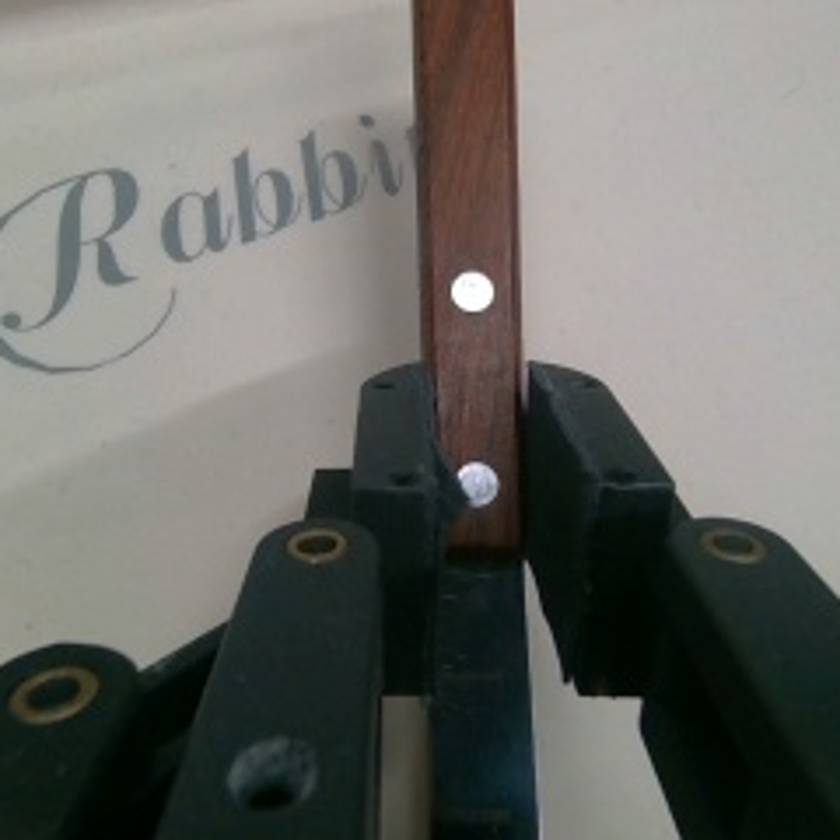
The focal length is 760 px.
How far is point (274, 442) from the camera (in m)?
0.117
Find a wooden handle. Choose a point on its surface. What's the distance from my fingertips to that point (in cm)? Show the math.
Where the fingertips would meet: pixel (466, 433), depth ≈ 11.2 cm
Wooden handle: pixel (474, 344), depth ≈ 9.8 cm
Forward = object depth - fingertip depth = 9.8 - 11.2 = -1.4 cm
Right of the fingertips ≈ 0.0 cm
Down from the fingertips ≈ -1.2 cm
Straight-line distance = sqrt(forward^2 + right^2 + down^2) = sqrt((-1.4)^2 + 0.0^2 + (-1.2)^2) = 1.8 cm
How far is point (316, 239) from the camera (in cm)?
13.1
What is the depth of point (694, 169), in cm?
16.9
